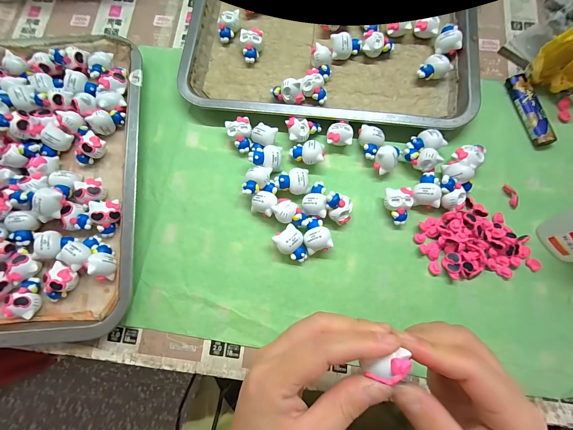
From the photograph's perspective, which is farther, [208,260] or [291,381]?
[208,260]

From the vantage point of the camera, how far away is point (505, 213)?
0.270 meters

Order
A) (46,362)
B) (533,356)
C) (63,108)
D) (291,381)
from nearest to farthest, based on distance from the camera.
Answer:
(291,381), (533,356), (63,108), (46,362)

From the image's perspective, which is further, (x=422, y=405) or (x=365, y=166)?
(x=365, y=166)

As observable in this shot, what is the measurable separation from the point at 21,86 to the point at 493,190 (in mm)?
486

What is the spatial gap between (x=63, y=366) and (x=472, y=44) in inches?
54.19

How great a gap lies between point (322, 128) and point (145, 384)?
1.087 metres

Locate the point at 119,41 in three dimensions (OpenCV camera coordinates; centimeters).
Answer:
(-18.0, -18.8, 29.7)

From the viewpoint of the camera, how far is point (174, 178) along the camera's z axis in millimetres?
285

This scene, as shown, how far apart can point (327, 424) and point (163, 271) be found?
19.0 cm

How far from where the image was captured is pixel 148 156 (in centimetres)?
29.2

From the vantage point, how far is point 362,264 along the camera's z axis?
256 millimetres

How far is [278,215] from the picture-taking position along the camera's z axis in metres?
0.251

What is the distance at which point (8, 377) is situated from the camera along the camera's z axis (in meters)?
0.941

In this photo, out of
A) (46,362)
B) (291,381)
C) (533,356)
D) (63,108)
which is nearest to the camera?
(291,381)

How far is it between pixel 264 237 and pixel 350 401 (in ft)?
0.513

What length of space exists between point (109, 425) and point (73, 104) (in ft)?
3.644

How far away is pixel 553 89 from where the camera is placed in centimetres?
28.6

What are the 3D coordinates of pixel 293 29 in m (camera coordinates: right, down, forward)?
(0.009, -0.218, 0.323)

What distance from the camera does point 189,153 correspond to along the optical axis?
0.953 ft

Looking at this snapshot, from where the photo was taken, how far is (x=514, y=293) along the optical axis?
0.251 m

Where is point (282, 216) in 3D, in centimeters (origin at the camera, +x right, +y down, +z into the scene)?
(-0.4, 0.1, 25.0)

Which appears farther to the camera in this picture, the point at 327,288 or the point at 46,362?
the point at 46,362
